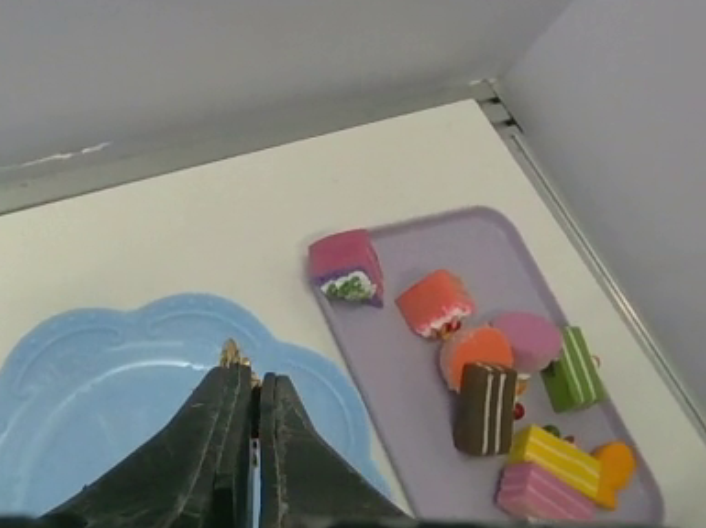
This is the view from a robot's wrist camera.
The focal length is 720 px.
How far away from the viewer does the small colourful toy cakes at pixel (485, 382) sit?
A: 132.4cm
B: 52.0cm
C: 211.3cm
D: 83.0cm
B
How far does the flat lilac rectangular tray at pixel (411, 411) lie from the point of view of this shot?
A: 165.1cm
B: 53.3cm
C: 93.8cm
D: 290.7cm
B
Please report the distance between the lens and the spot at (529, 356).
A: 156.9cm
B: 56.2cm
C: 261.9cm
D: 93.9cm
B
